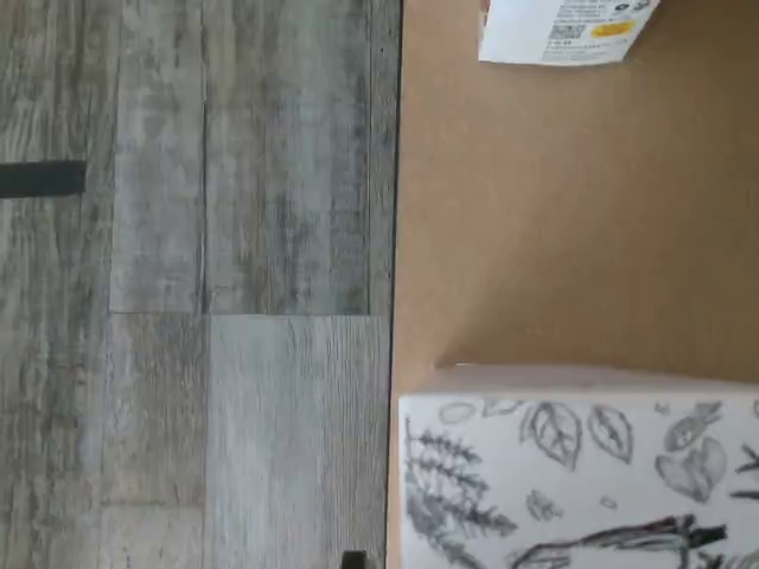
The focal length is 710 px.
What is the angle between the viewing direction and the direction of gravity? 7 degrees.
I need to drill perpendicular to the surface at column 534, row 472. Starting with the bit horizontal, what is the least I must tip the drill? 83 degrees.
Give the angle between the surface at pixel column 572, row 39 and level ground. 90 degrees.
